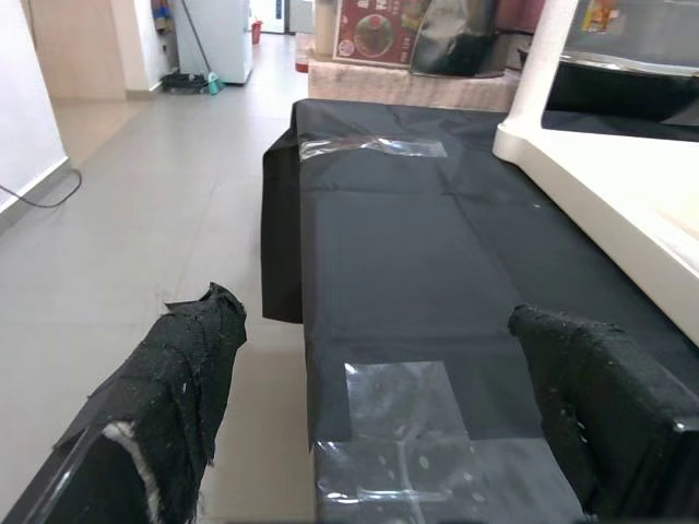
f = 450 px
- Which one's nearer, pixel (x=617, y=452) or pixel (x=311, y=236)?
- pixel (x=617, y=452)
- what depth is pixel (x=390, y=399) at
- 9.3 in
- Say which is nearer to the lens: pixel (x=403, y=155) or pixel (x=433, y=239).
- pixel (x=433, y=239)
- Depth of pixel (x=463, y=349) from the viewer?
- 10.8 in
